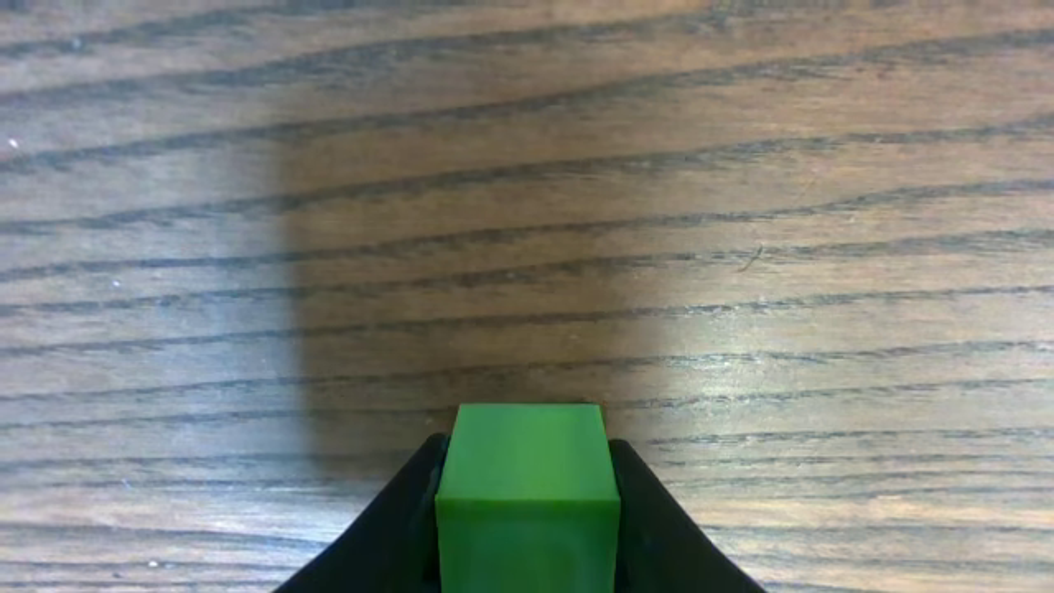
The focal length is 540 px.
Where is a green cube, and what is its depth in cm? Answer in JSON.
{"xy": [529, 491], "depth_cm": 7.6}
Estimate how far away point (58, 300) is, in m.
0.10
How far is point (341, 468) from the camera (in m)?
0.11
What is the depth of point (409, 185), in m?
0.09
